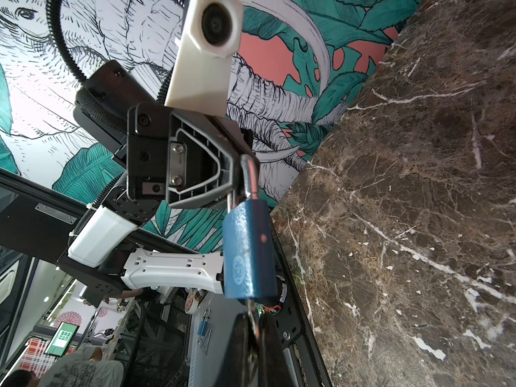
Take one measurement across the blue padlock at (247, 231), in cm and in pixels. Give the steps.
True size ≈ 5.9 cm
Opposite edges: (245, 154), (250, 299)
Size in the image = sqrt((250 - 245)^2 + (299 - 154)^2) = 145 px
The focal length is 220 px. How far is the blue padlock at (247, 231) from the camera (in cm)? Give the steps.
Depth = focal length * true size / size in the image = 220 * 5.9 / 145 = 9.0 cm
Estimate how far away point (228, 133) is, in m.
0.135
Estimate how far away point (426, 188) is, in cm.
31.1
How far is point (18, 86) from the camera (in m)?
0.513
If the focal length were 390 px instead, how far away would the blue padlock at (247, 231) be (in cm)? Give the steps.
Depth = focal length * true size / size in the image = 390 * 5.9 / 145 = 15.9 cm
